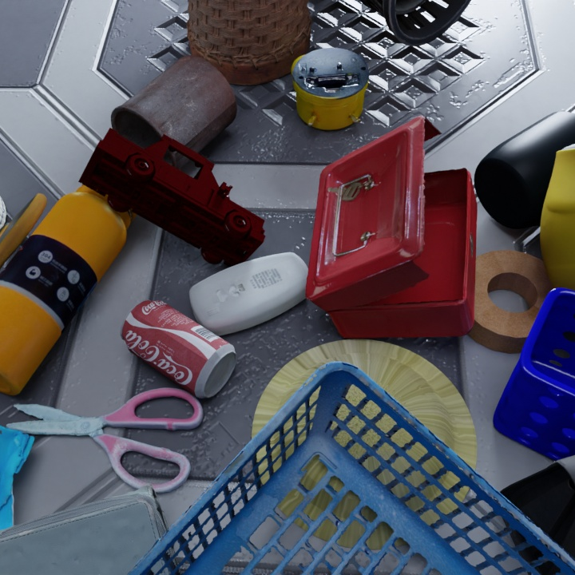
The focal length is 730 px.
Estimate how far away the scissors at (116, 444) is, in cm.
61.5
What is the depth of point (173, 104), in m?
0.74
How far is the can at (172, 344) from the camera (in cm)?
63.8
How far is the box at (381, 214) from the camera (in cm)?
65.4
